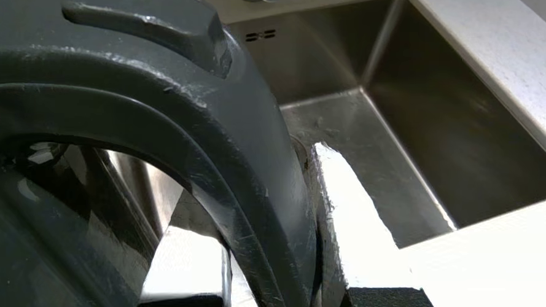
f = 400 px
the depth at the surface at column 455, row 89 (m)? 0.625 m.
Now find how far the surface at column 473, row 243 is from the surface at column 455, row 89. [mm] 282 mm.
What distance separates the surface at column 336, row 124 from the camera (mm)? 802 mm.
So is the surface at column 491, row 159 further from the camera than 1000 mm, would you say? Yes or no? No.
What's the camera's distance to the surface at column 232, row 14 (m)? 0.609 m.
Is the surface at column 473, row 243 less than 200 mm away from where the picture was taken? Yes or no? No.
